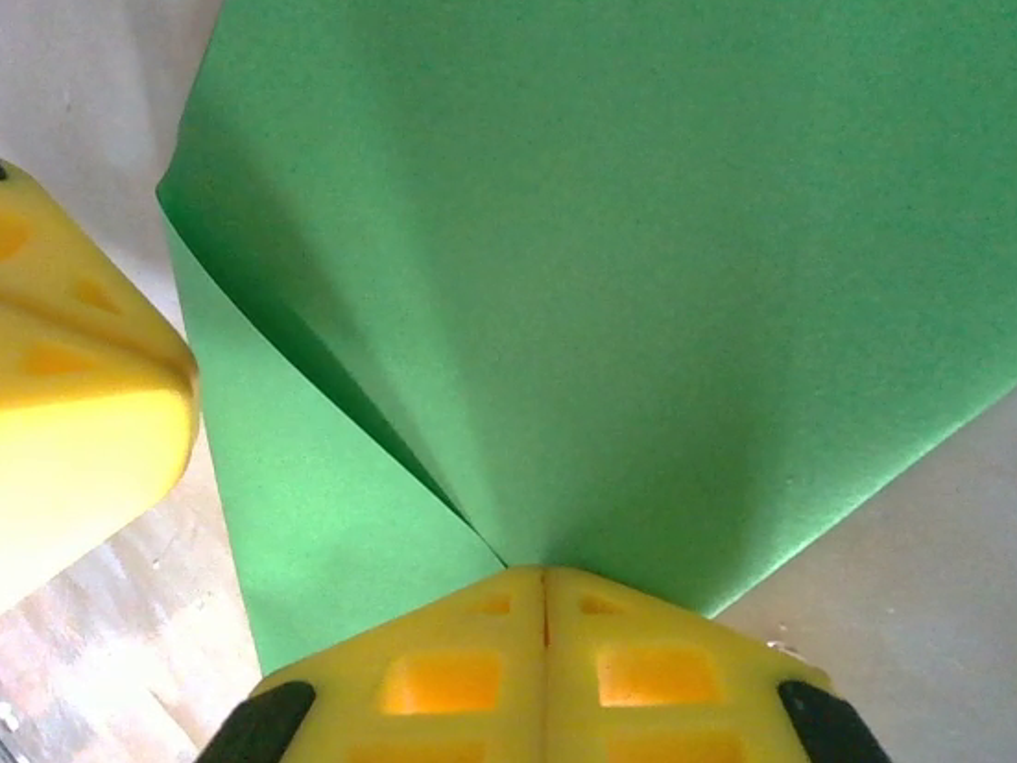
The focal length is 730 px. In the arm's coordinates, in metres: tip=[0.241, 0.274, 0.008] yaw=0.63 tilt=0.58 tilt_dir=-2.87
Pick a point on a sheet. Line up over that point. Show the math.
Sheet: pixel (689, 213)
Going straight down, the gripper lands at: (549, 600)
Gap right in the picture: about 0.017 m
Gap up in the picture: about 0.051 m
Picture right, in the arm's axes = (cos(yaw), sin(yaw)) = (cos(0.63), sin(0.63)) = (0.808, 0.589)
Picture up, in the arm's axes = (-sin(yaw), cos(yaw)) = (-0.589, 0.808)
Move = gap right * picture right + gap up * picture up = 0.017 * (0.808, 0.589) + 0.051 * (-0.589, 0.808) = (-0.016, 0.051) m
Goal = tip + move = (0.241, 0.274) + (-0.016, 0.051) = (0.225, 0.325) m
Length of the move = sqrt((-0.016)^2 + 0.051^2) = 0.053 m
Lined up already (within 0.02 m)? 0.053 >= 0.02, so no
